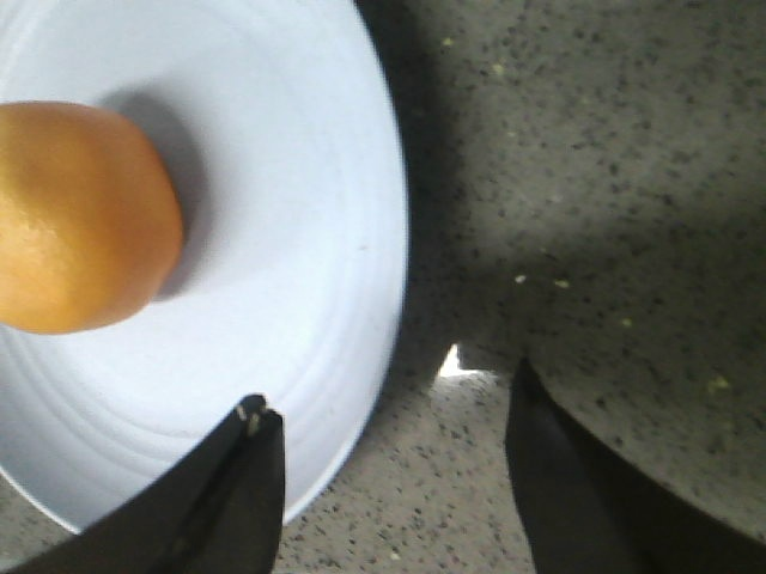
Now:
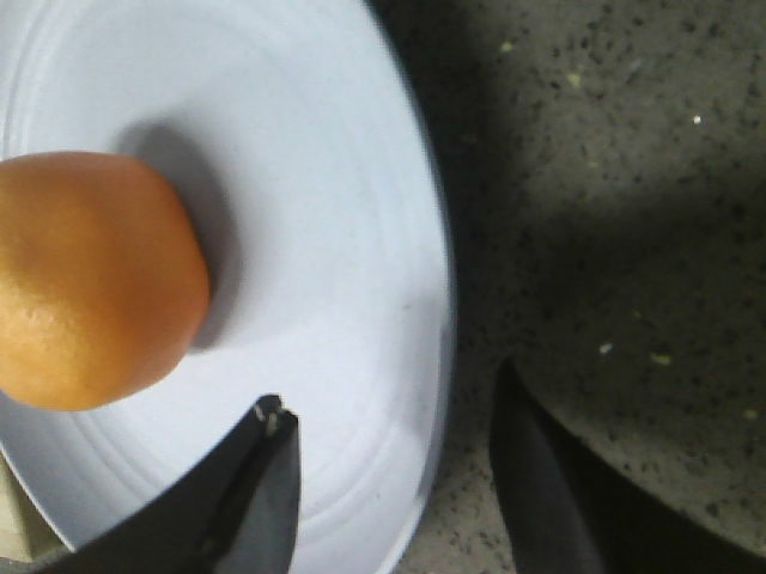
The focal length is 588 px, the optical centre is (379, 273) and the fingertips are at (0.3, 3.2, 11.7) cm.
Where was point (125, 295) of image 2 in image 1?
[118, 221]
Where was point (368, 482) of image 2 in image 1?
[322, 403]
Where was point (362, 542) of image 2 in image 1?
[317, 449]
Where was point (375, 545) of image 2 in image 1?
[325, 453]
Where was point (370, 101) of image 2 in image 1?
[341, 74]
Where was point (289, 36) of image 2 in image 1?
[269, 22]
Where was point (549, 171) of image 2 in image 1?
[479, 139]
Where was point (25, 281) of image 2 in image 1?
[29, 198]
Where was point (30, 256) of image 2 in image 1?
[34, 177]
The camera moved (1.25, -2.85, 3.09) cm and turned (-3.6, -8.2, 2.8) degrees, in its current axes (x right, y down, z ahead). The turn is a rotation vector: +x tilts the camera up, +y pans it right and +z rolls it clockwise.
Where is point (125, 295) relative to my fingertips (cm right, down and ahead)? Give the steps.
Same point in image 1: (118, 221)
Lens distortion: small
Corrected for the turn = (118, 221) rotated by (3.6, 8.2, -2.8) degrees = (209, 197)
Parallax in y = 197 - 295 = -98 px
Pixels from centre = 197 - 273 = -76 px
Depth = (focal length * move down - pixels from centre * move ahead) / parallax = (588 * (-2.85) - (-76) * 3.09) / (-98) = (-1675.8 - (-234.84)) / (-98) = -1440.96 / (-98) = 14.7 cm
Right of the camera = (x - centre x) * depth / focal length = (125 - 379) * 14.7 / 588 = -6.3 cm
Down from the camera = (y - centre y) * depth / focal length = (295 - 273) * 14.7 / 588 = 0.5 cm
Offset = (right, down, depth) - fingertips = (-6.3, 0.5, 14.7) - (0.3, 3.2, 11.7) = (-6.6, -2.7, 3.0) cm
Would closing now pinch that exact spot? no
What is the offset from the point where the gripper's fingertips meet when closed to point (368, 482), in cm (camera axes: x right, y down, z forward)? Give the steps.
Same point in image 1: (322, 403)
Lens distortion: small
Corrected for the turn = (322, 403) rotated by (3.6, 8.2, -2.8) degrees = (412, 365)
Parallax in y = 365 - 482 = -117 px
Pixels from centre = 365 - 273 = 92 px
Depth = (focal length * move down - pixels from centre * move ahead) / parallax = (588 * (-2.85) - 92 * 3.09) / (-117) = (-1675.8 - 284.28) / (-117) = -1960.08 / (-117) = 16.8 cm
Right of the camera = (x - centre x) * depth / focal length = (368 - 379) * 16.8 / 588 = -0.3 cm
Down from the camera = (y - centre y) * depth / focal length = (482 - 273) * 16.8 / 588 = 6.0 cm
Offset = (right, down, depth) - fingertips = (-0.3, 6.0, 16.8) - (0.3, 3.2, 11.7) = (-0.6, 2.8, 5.1) cm
Would closing now pinch that exact spot? no
